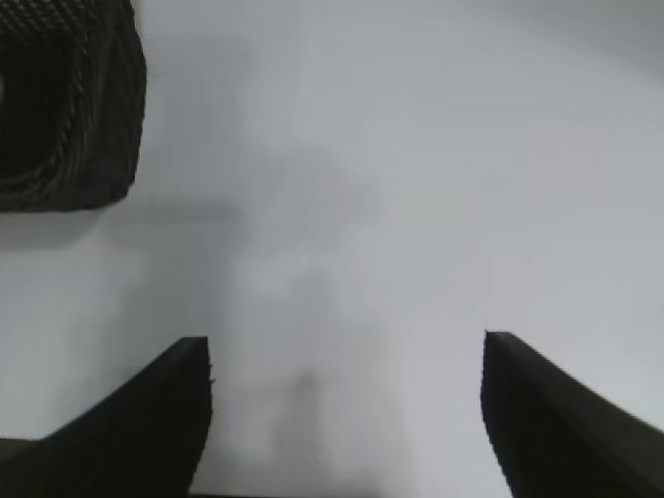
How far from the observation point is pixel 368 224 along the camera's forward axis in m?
0.308

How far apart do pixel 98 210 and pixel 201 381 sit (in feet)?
0.757

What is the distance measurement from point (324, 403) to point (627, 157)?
227 mm

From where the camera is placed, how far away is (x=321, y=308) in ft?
0.961

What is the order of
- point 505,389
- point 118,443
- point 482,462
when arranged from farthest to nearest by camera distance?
point 482,462 → point 505,389 → point 118,443

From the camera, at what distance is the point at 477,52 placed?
343 mm

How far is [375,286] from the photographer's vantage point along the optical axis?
0.296m

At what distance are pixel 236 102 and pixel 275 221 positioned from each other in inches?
3.31

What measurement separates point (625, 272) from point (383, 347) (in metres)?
0.141

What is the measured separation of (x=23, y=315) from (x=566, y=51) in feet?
1.175

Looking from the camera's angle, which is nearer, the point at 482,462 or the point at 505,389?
the point at 505,389

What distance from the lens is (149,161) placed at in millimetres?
322

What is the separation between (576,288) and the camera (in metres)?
0.294

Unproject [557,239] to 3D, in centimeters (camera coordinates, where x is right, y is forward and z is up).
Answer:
(12.6, 30.3, -0.1)

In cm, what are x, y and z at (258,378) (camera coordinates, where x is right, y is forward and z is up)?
(-4.0, 28.2, -7.5)

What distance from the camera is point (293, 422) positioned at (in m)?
0.274

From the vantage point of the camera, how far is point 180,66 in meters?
0.343

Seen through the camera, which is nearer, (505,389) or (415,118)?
(505,389)

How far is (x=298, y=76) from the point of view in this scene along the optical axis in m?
0.339

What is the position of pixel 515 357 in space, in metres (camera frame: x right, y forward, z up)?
(0.035, 0.104, -0.023)

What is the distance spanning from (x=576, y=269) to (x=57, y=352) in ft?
0.931

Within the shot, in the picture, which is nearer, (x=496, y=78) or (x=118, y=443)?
(x=118, y=443)

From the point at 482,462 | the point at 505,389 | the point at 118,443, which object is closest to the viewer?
the point at 118,443
